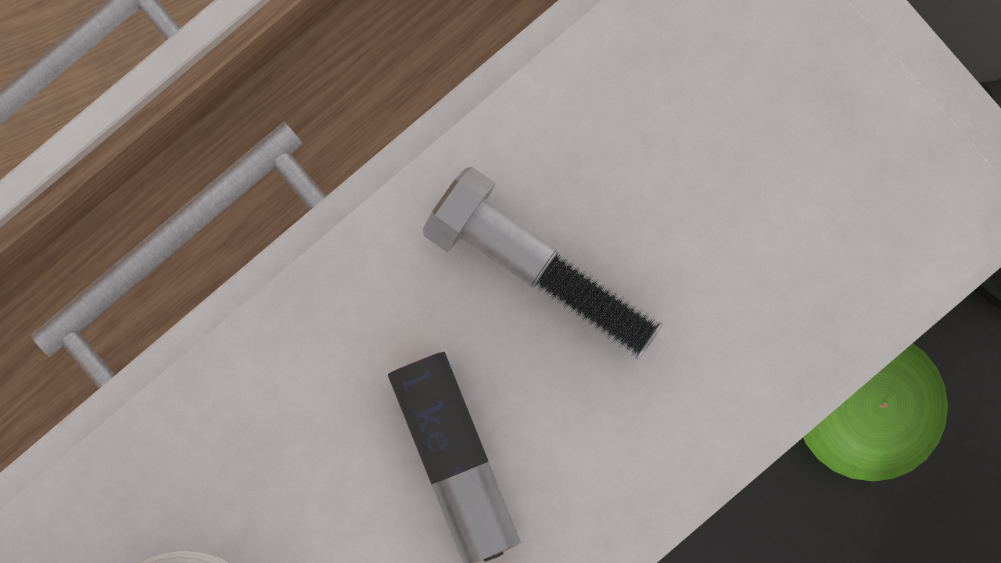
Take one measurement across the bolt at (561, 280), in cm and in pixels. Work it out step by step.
Physical span ≈ 8.6 cm
Edge pixels: (441, 197), (650, 342)
Span in the image = √((650 - 441)² + (342 - 197)²) = 254 px
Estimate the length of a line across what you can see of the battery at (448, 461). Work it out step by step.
Physical span ≈ 2.0 cm
Edge pixels: (426, 471), (482, 448)
Span in the image = √((482 - 426)² + (471 - 448)²) = 61 px
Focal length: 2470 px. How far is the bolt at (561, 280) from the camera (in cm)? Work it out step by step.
Depth = focal length × physical span / span in the image = 2470 × 8.6 / 254 = 83.6 cm
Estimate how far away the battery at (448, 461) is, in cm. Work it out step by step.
Depth = focal length × physical span / span in the image = 2470 × 2.0 / 61 = 81.0 cm
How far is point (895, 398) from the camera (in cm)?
125.0
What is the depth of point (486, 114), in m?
0.857
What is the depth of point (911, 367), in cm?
125.7
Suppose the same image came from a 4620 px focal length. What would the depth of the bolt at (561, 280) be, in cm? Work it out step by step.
Depth = focal length × physical span / span in the image = 4620 × 8.6 / 254 = 156.4 cm
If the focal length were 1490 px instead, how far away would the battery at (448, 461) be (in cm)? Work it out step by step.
Depth = focal length × physical span / span in the image = 1490 × 2.0 / 61 = 48.9 cm
